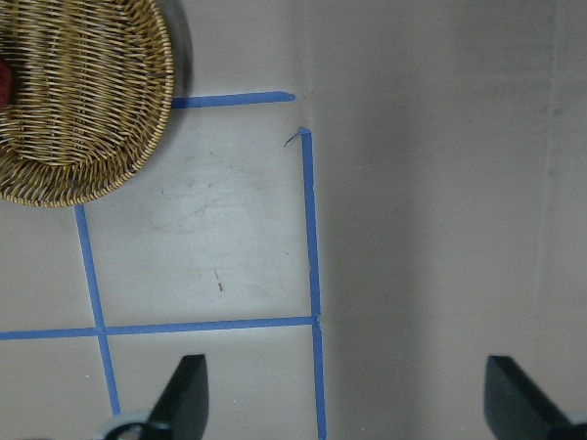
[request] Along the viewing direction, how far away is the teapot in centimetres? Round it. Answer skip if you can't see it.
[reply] skip
[request] For the log: distance between the surface at <473, 253> and the surface at <29, 104> in centimetres? Round it.
[reply] 46 centimetres
[request] Please tell me the depth of the surface at <126, 53> as seen from the camera. Use centimetres. Round it.
[reply] 42 centimetres
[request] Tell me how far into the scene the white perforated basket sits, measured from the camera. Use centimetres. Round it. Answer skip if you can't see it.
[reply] skip
